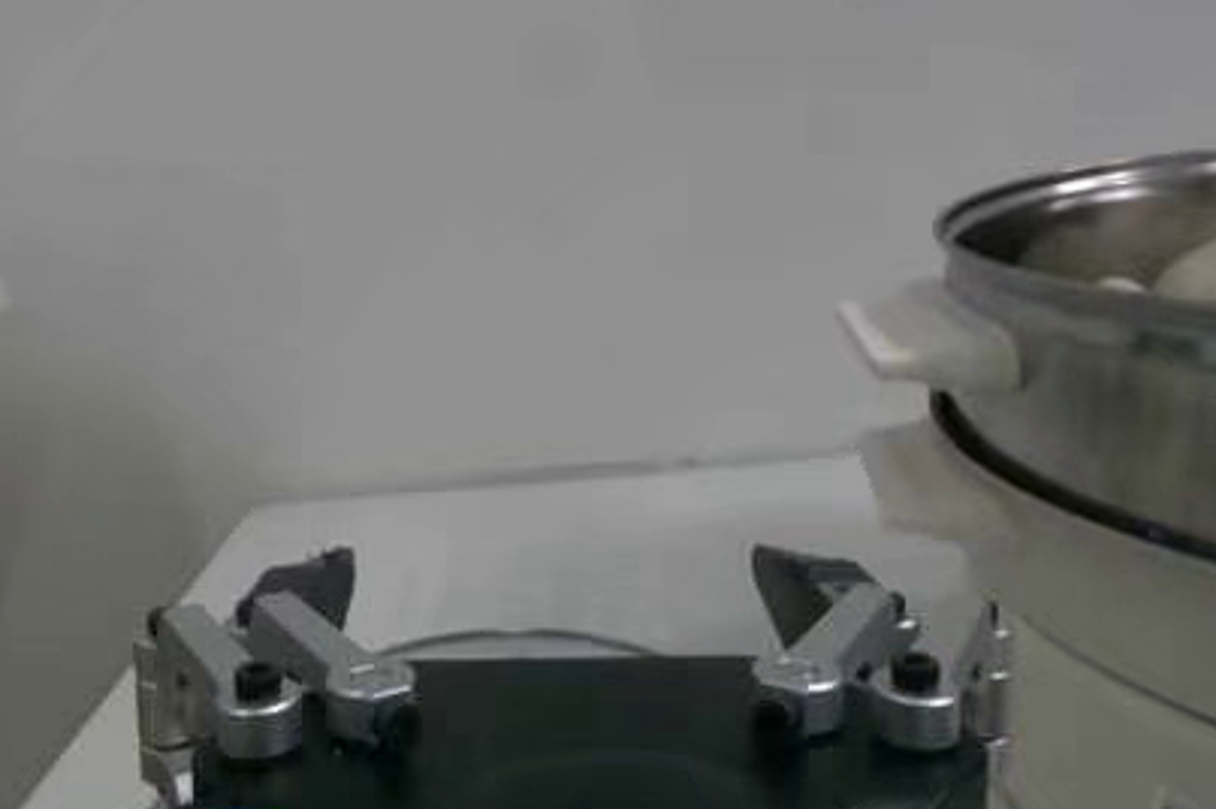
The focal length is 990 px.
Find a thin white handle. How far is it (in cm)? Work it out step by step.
Pixel: (927, 339)
Opposite edges: (849, 336), (1009, 336)
Size in the image = 1009 - 849 = 160 px
True size ≈ 5.3 cm
Depth = focal length * true size / size in the image = 990 * 5.3 / 160 = 32.8 cm
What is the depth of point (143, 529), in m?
0.792
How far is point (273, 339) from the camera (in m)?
0.737
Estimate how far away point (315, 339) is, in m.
0.734
